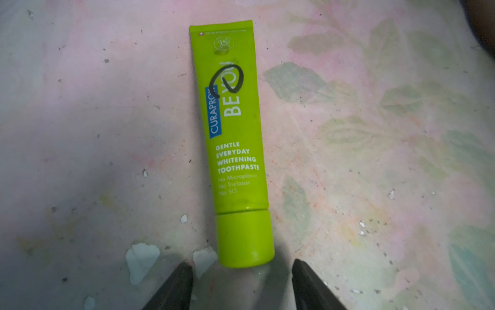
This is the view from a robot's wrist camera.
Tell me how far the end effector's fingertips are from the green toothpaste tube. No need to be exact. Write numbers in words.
Six centimetres.
